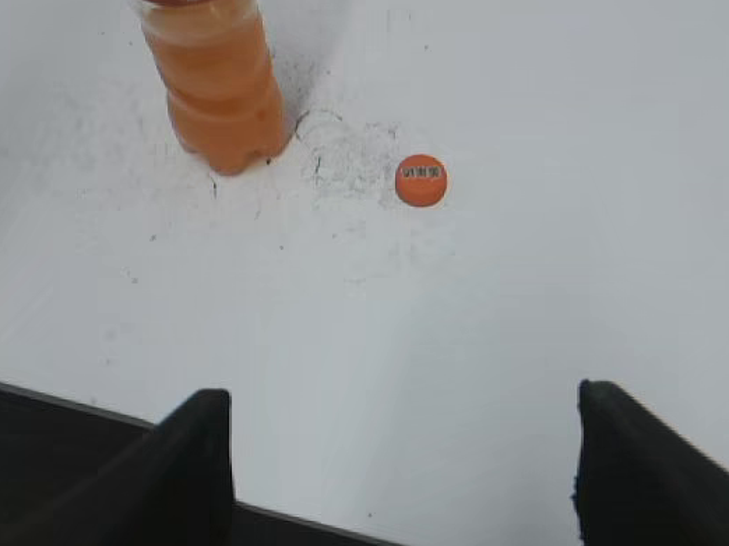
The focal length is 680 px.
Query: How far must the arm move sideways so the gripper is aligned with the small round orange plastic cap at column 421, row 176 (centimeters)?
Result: Right 1.2 centimeters.
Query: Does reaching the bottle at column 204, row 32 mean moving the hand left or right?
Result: Left.
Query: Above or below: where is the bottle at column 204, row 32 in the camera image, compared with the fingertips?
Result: Above.
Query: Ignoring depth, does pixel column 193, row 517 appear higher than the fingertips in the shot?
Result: No.
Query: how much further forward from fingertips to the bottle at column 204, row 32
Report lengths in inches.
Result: 8.8 inches.
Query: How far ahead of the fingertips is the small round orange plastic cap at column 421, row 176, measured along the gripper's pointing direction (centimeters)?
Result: 26.6 centimeters.
